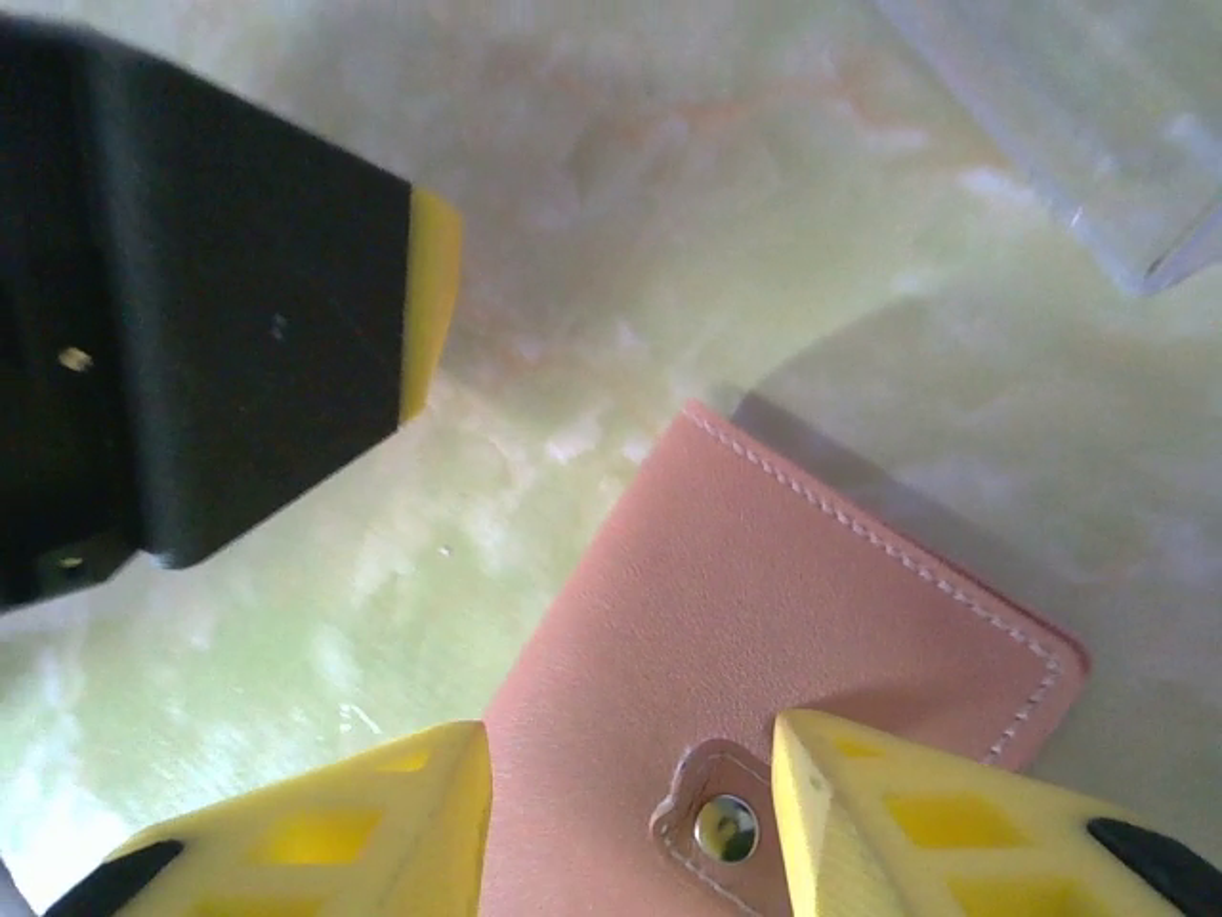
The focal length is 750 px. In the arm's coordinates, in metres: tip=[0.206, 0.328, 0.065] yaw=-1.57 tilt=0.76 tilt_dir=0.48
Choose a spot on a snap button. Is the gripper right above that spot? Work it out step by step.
Snap button: pixel (722, 828)
Spot straight below the gripper: (693, 727)
Offset right in the image ≈ 0.004 m
Offset up in the image ≈ -0.014 m
Image right, in the arm's axes = (cos(yaw), sin(yaw)) = (cos(-1.57), sin(-1.57)) = (0.001, -1.000)
Image up, in the arm's axes = (-sin(yaw), cos(yaw)) = (1.000, 0.001)
Move = offset right * image right + offset up * image up = 0.004 * (0.001, -1.000) + (-0.014) * (1.000, 0.001) = (-0.014, -0.004) m
Target = tip + move = (0.206, 0.328) + (-0.014, -0.004) = (0.192, 0.324) m
Distance to move = sqrt((-0.014)^2 + (-0.004)^2) = 0.015 m
Lined up (within 0.02 m)? 0.015 < 0.02, so yes
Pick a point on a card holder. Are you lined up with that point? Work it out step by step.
Card holder: pixel (764, 612)
Spot straight below the gripper: (693, 727)
Offset right in the image ≈ 0.012 m
Offset up in the image ≈ 0.018 m
Image right, in the arm's axes = (cos(yaw), sin(yaw)) = (cos(-1.57), sin(-1.57)) = (0.001, -1.000)
Image up, in the arm's axes = (-sin(yaw), cos(yaw)) = (1.000, 0.001)
Move = offset right * image right + offset up * image up = 0.012 * (0.001, -1.000) + 0.018 * (1.000, 0.001) = (0.018, -0.012) m
Target = tip + move = (0.206, 0.328) + (0.018, -0.012) = (0.224, 0.316) m
Distance to move = sqrt(0.018^2 + (-0.012)^2) = 0.022 m
Lined up (within 0.02 m)? 0.022 >= 0.02, so no
